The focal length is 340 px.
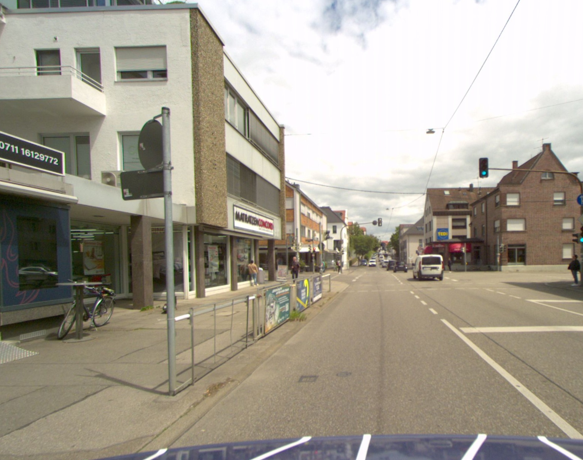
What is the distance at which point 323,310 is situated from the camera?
11.4 metres

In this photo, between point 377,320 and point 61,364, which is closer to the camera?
point 61,364

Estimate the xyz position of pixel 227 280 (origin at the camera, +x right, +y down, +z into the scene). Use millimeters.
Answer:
(-3199, 2800, 19711)

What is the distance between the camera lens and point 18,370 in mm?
6169

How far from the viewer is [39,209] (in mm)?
7972

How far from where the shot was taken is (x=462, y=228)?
56061mm

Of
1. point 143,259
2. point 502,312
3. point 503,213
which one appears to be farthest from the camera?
point 503,213

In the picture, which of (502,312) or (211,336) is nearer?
(211,336)

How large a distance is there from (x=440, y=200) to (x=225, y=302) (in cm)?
5568

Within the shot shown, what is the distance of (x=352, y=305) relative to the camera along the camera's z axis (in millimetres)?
12473

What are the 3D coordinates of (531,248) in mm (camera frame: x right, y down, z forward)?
(27240, 1841, 33519)

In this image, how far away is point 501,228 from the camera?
3503 centimetres

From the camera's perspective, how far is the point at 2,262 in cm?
726

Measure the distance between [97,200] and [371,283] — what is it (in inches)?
688

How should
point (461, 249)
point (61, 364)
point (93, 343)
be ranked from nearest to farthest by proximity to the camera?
point (61, 364) → point (93, 343) → point (461, 249)

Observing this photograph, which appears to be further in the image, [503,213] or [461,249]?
[461,249]

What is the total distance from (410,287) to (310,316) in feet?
32.6

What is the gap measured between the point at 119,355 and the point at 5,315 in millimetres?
2047

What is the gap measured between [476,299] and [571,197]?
108 ft

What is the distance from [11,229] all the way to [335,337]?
20.6 ft

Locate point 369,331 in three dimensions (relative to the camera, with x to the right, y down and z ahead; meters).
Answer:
(1.85, 2.35, 7.51)

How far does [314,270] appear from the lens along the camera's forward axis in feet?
138

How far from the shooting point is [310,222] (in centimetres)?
4693
